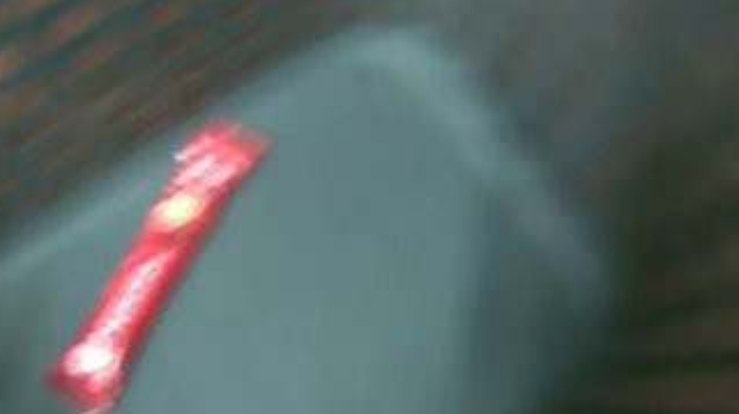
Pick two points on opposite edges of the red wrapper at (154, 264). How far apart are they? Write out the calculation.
Real span ≈ 16.2 cm
Opposite edges: (72, 402), (236, 128)
Apparent span = √((236 - 72)² + (402 - 128)²) = 319 px
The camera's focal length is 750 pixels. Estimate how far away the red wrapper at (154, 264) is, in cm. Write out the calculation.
Distance = focal length · real span / apparent span = 750 · 16.2 / 319 = 38.1 cm
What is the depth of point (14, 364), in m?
0.370
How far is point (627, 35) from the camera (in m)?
0.284
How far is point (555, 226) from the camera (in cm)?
38.6
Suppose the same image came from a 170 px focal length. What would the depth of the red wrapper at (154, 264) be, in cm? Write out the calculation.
Distance = focal length · real span / apparent span = 170 · 16.2 / 319 = 8.6 cm
